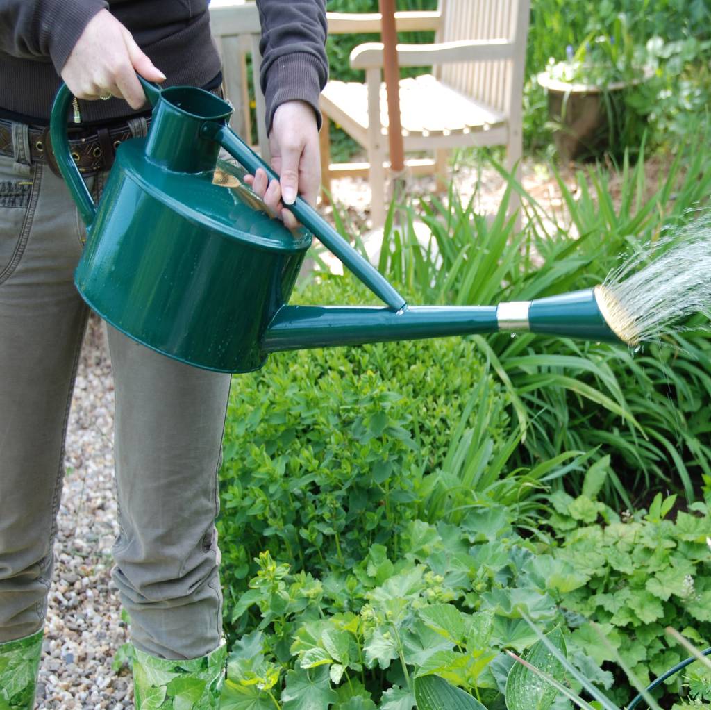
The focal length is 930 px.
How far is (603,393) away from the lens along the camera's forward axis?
249cm

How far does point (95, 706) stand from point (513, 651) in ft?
3.10

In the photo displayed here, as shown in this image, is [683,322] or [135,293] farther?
[683,322]

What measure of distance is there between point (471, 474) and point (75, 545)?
1.09 metres

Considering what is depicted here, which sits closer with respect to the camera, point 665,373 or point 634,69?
point 665,373

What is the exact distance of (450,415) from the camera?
7.12ft

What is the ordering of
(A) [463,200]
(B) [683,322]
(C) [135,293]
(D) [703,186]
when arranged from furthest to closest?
(A) [463,200]
(D) [703,186]
(B) [683,322]
(C) [135,293]

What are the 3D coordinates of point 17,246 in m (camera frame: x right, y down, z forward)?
(-0.45, -0.14, 1.23)

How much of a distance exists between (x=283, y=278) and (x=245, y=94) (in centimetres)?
226

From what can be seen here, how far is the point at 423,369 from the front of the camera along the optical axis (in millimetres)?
2205

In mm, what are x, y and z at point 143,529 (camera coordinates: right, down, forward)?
(-297, 245, 1298)

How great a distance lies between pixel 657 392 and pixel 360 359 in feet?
2.93

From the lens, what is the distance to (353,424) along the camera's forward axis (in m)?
1.79

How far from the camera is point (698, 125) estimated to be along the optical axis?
148 inches

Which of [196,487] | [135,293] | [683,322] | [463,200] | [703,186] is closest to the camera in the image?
[135,293]

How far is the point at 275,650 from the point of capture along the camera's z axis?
1607 mm

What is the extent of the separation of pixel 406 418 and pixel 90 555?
1.00m

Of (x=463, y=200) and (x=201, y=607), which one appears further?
(x=463, y=200)

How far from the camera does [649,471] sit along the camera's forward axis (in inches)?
98.3

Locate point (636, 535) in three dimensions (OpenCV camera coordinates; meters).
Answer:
(0.56, 0.36, 1.85)

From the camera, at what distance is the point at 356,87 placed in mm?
4555

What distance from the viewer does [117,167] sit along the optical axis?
44.4 inches

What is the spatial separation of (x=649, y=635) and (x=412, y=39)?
514 cm
